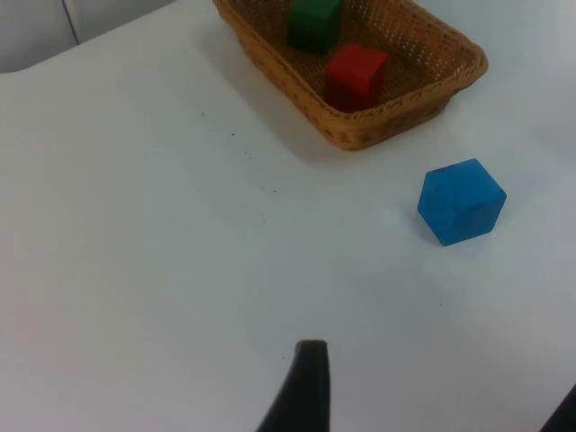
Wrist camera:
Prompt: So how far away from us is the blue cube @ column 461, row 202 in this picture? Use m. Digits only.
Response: 0.463

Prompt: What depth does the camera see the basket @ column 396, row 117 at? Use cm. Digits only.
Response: 52.7

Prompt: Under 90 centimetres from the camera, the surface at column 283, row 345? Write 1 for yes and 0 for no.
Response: 1

